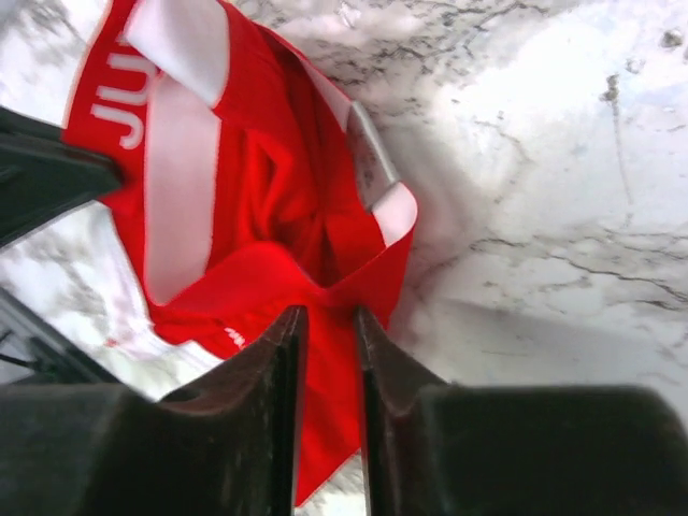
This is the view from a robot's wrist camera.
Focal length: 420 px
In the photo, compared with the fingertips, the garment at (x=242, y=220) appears higher.
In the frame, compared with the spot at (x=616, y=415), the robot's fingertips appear higher.
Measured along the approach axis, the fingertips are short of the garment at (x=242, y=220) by 46 millimetres.
